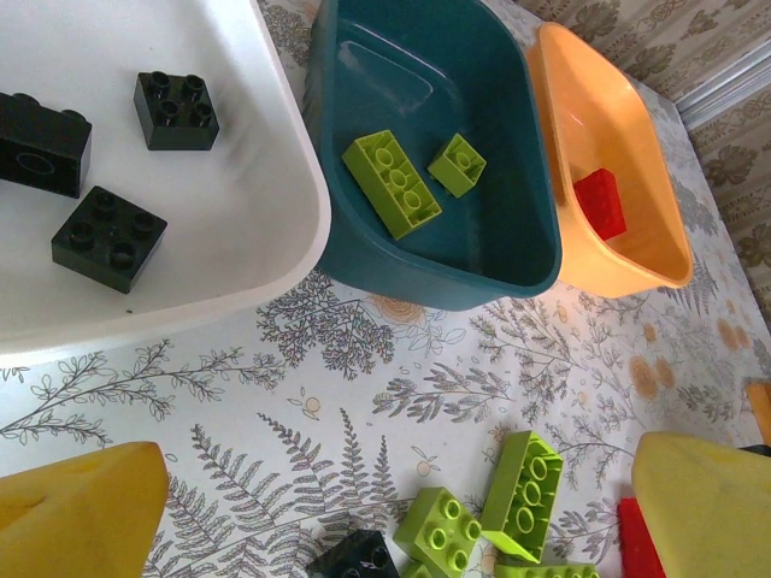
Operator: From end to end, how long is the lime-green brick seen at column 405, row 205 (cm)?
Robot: approximately 6.4 centimetres
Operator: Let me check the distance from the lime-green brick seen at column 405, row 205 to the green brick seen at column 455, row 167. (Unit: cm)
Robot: approximately 6.1 centimetres
